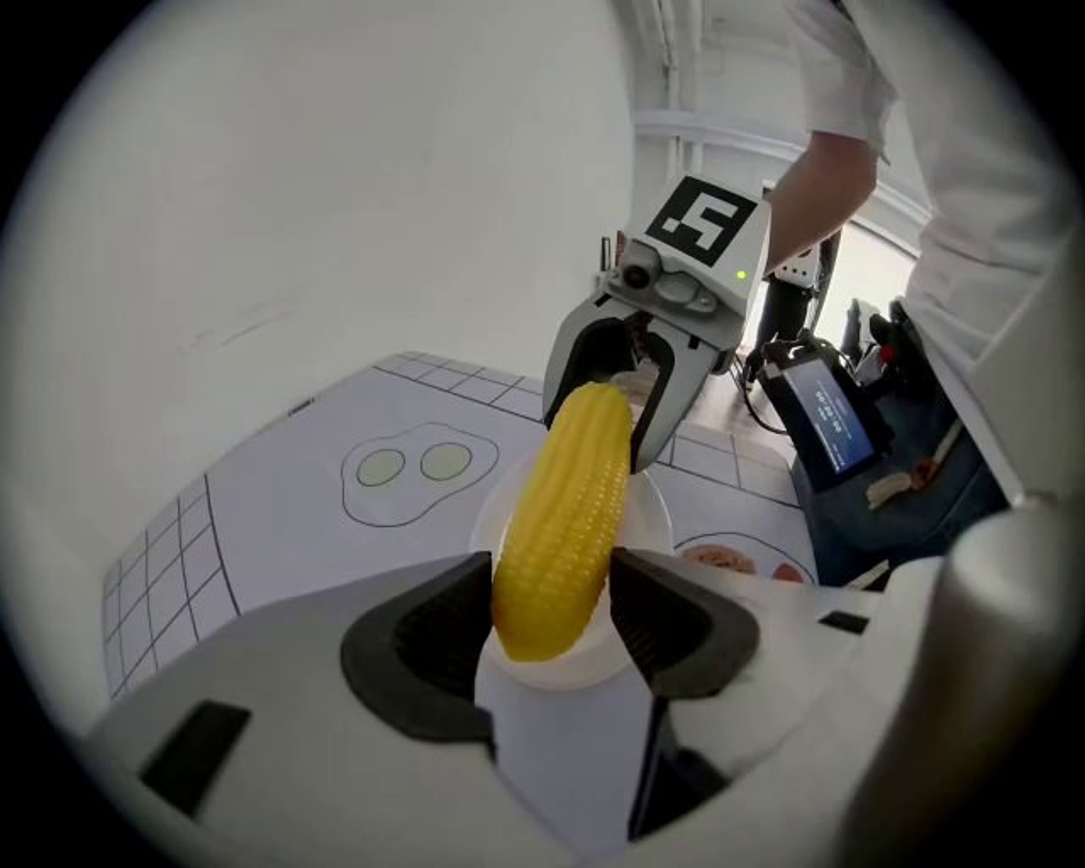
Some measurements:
(1) Ignore everything else; how wide is the corn? I need it in cm.
Solution: roughly 4.2 cm
(2) Need depth of the corn from the camera. I need it in cm.
Solution: roughly 9.4 cm
(3) Depth estimate for the plate, please. I need it in cm.
Solution: roughly 15.8 cm
